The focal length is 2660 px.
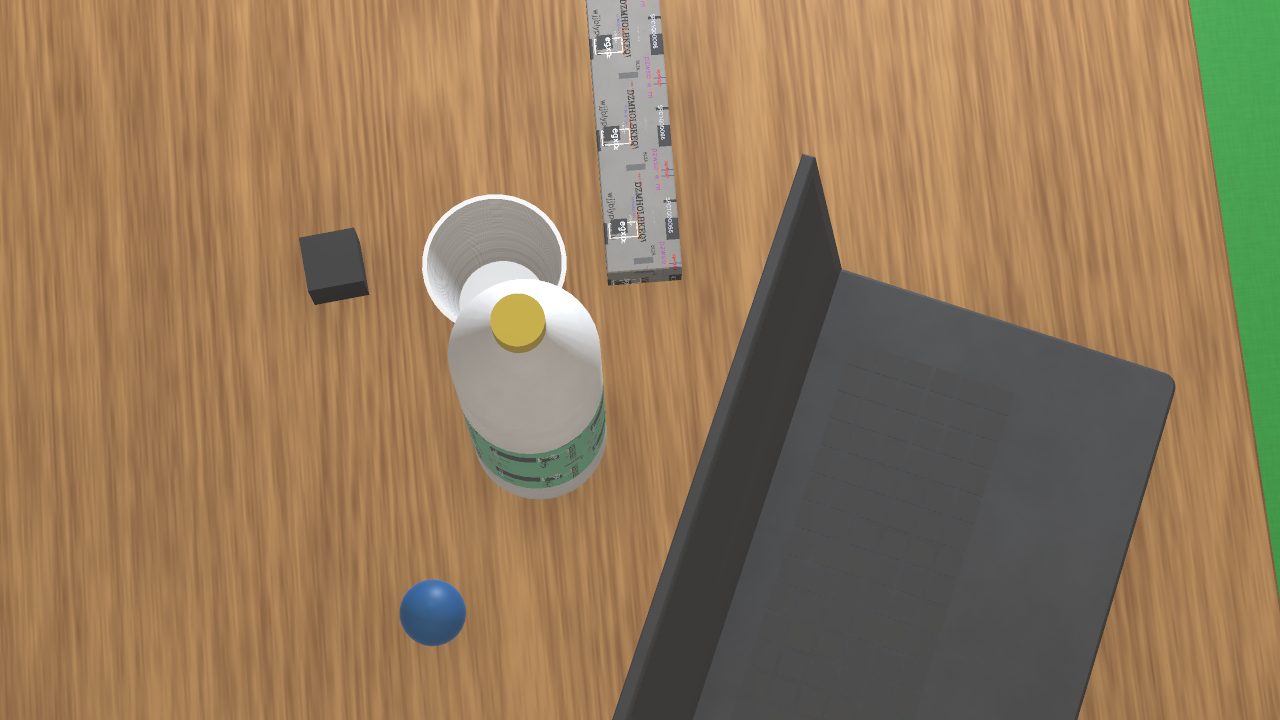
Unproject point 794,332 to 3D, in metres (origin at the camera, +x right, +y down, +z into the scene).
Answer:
(0.096, -0.017, 1.661)

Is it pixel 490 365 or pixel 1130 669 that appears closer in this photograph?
pixel 490 365

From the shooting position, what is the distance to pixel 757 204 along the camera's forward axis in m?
1.79

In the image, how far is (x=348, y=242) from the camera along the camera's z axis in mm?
1749

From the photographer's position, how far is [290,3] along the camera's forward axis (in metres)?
1.83

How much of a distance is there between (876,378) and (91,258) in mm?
531

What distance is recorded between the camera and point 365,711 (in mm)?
1716

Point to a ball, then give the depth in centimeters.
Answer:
(432, 612), 168.8 centimeters

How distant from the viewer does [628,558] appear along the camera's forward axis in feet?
5.70

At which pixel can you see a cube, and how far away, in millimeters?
(334, 266), 1745 millimeters

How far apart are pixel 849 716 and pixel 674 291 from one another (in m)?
0.30

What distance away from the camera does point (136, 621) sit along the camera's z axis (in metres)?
1.73

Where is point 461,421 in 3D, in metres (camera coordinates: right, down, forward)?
(-0.118, 0.041, 1.759)

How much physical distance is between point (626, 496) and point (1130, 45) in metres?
0.47

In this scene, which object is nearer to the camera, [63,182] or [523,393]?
[523,393]

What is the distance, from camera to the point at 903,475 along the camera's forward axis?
1738 mm

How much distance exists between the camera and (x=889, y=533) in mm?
1728

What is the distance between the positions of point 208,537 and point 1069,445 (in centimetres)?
56.7

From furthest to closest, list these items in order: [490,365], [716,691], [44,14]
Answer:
[44,14] > [716,691] > [490,365]
